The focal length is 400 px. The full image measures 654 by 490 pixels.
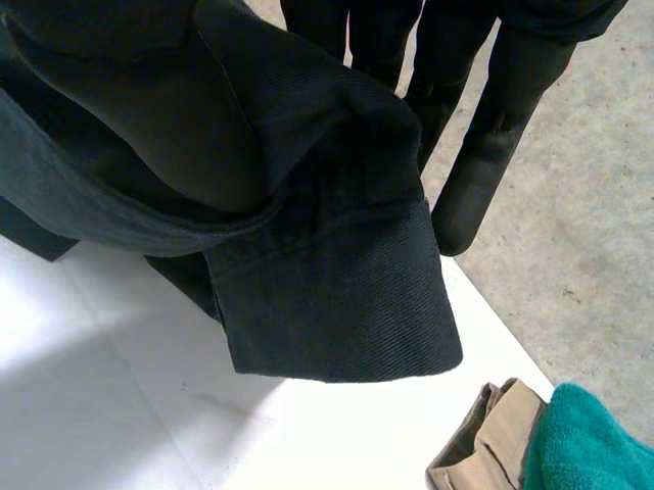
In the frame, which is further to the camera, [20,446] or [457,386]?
[457,386]

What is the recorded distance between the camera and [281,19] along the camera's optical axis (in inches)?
28.80

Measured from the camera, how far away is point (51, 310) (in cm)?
21.4

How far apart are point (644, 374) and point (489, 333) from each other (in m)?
0.226

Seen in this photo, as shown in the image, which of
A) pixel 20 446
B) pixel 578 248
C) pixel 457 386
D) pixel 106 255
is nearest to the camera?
pixel 20 446

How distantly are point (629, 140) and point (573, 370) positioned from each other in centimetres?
34.3

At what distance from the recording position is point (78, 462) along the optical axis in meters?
0.182

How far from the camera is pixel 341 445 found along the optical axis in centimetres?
27.3

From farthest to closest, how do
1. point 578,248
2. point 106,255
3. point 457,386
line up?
point 578,248, point 457,386, point 106,255

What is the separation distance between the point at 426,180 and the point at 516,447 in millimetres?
440

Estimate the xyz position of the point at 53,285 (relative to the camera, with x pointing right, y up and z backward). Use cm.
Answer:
(-15.0, -2.4, -22.2)

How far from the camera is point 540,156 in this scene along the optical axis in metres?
0.572

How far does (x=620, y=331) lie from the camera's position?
57.1cm

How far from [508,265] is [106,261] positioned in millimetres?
568

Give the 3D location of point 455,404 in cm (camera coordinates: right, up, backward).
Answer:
(12.8, -15.9, -38.9)

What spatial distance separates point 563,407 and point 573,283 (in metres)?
0.311

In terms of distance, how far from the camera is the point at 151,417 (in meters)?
0.214

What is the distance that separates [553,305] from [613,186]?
0.191m

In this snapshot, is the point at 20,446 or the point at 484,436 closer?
the point at 20,446

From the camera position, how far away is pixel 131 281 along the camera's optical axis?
0.254m

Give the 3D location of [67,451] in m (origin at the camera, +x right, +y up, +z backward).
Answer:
(-0.117, -0.097, -0.183)

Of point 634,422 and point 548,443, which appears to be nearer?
point 548,443

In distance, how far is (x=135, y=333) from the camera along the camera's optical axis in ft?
0.769
